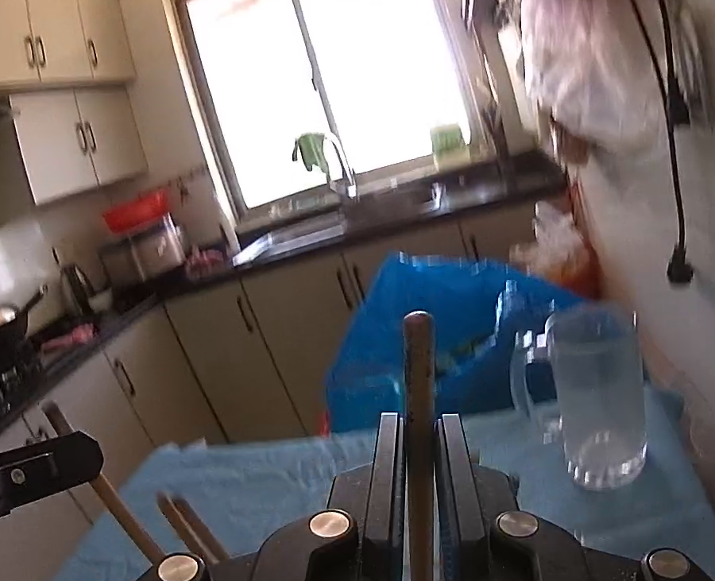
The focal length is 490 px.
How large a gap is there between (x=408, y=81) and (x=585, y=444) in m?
1.780

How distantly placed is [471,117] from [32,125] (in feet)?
5.609

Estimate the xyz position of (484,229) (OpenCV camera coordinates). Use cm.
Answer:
(36.6, -17.9, 137.8)

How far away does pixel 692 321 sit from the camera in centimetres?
54.4

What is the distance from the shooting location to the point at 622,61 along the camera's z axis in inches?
18.40

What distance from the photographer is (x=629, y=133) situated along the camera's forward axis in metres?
0.480

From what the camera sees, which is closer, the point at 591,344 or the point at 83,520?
the point at 591,344

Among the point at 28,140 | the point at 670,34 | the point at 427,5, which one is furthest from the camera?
the point at 427,5

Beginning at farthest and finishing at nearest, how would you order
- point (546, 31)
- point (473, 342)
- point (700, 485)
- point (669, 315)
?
point (473, 342)
point (669, 315)
point (546, 31)
point (700, 485)

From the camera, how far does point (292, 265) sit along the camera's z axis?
1.541m

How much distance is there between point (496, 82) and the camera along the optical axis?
1579mm

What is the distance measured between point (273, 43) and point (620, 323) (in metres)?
2.014

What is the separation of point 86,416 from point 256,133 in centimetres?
140.5

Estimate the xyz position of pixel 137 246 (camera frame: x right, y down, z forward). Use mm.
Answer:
(-783, -155, 1600)

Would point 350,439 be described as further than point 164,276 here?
No

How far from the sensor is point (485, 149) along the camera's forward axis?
182.1 centimetres

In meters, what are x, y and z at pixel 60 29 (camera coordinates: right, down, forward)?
(-1.227, -1.040, 1.492)

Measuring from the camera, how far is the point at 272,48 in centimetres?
193.6

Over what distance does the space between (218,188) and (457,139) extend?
1.056 metres

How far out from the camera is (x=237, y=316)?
1647 mm

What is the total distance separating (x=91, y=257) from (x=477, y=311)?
189.6 centimetres

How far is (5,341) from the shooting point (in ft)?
3.832
